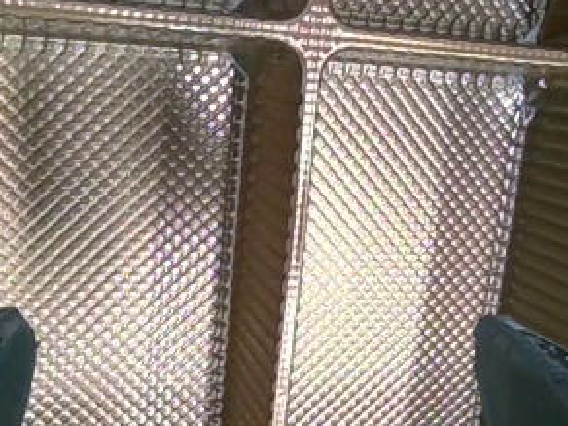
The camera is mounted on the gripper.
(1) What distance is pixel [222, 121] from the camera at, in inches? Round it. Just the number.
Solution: 9
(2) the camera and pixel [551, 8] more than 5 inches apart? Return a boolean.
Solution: true
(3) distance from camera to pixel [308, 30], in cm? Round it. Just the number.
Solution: 19
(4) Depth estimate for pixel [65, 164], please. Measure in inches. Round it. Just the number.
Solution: 9
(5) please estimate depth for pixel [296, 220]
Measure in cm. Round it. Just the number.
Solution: 21
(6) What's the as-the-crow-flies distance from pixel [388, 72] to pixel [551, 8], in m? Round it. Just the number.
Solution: 0.06
